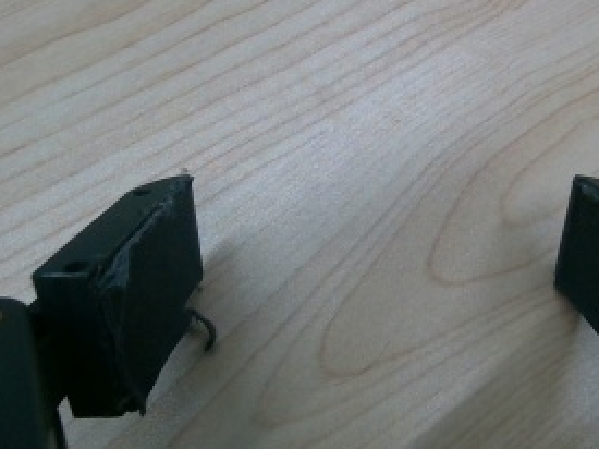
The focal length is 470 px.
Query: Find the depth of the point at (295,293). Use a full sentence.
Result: The distance between the lens and the point at (295,293) is 10.0 cm.
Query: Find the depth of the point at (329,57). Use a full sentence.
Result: The distance between the lens and the point at (329,57) is 12.5 cm.
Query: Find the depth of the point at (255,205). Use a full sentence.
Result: The distance between the lens and the point at (255,205) is 10.9 cm.
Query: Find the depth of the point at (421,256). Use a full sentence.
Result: The distance between the lens and the point at (421,256) is 10.1 cm.
